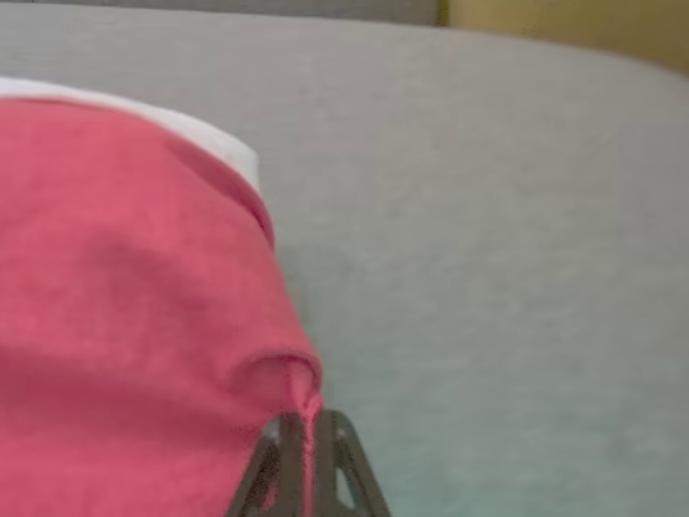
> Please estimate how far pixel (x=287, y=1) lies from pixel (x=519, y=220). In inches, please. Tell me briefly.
10.5 inches
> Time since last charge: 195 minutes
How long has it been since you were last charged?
It has been 195 minutes since my last charge.
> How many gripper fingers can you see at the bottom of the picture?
I can see two gripper fingers.
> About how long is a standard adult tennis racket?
About 69 cm (27 inches)
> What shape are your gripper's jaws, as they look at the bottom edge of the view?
Narrow and tapered towards the tips
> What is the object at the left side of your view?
A piece of red cloth
